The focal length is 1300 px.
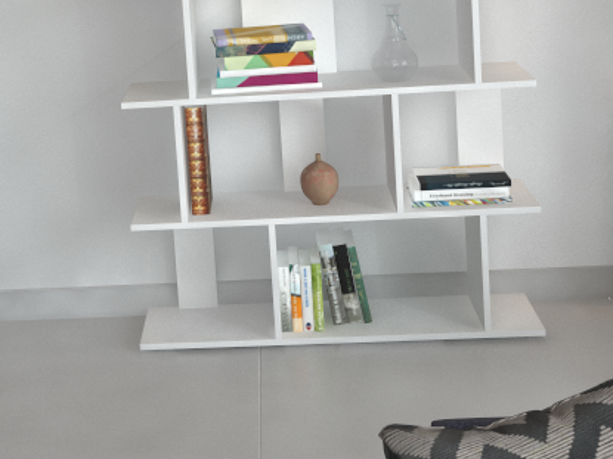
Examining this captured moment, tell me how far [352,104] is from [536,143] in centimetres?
56

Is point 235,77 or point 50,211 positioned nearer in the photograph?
point 235,77

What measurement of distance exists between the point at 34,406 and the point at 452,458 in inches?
78.7

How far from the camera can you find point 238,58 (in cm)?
367

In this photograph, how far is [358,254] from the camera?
4.14 m

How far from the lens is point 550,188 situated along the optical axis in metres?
4.09

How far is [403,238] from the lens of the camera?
162 inches

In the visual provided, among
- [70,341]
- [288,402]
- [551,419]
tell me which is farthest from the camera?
[70,341]

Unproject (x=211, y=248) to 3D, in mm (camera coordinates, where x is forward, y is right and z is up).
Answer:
(4083, -291, -59)

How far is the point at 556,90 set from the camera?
4.01 metres

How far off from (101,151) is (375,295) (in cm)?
96

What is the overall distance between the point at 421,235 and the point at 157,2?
108 centimetres

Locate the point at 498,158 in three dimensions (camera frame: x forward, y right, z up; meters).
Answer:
(4.03, 0.57, 0.22)

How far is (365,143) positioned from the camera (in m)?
4.03

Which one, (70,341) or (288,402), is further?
(70,341)

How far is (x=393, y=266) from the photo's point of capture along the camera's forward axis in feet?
13.6

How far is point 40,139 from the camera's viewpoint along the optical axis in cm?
400

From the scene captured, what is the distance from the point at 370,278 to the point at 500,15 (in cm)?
90

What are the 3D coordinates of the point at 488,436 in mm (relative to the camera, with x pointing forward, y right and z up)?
(1825, 232, -263)

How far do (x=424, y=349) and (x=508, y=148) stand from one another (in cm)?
67

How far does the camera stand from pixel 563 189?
13.4ft

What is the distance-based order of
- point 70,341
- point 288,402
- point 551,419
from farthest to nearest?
point 70,341
point 288,402
point 551,419

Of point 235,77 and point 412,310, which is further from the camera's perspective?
point 412,310
